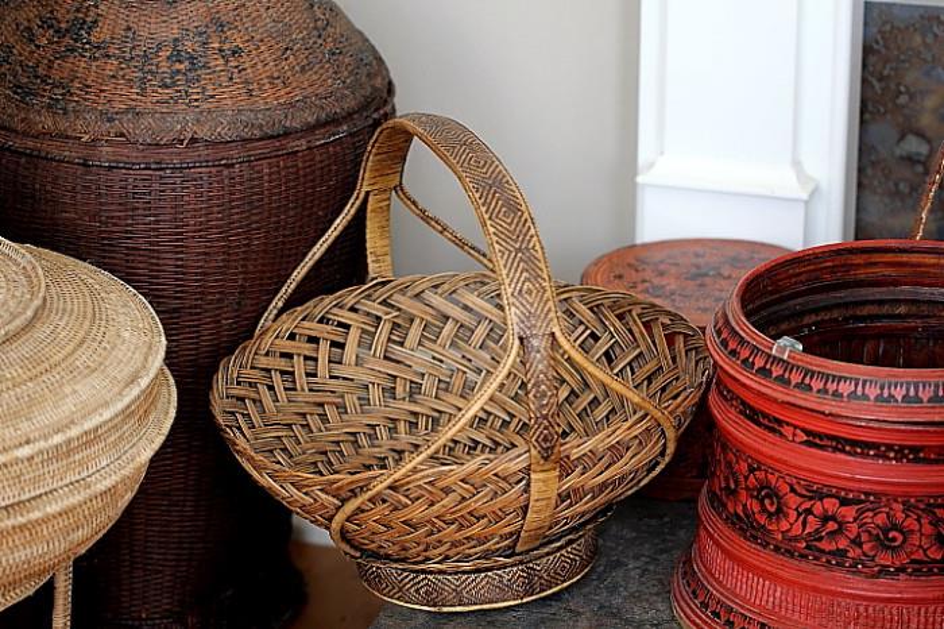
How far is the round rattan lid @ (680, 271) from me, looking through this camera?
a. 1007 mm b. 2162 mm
b
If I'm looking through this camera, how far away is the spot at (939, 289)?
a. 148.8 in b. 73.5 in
b
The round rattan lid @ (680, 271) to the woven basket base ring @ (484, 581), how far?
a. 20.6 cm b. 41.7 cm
b
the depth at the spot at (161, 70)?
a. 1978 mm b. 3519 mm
a
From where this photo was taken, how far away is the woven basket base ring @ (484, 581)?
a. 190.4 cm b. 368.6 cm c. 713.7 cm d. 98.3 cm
a
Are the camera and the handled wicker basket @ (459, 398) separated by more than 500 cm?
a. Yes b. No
b
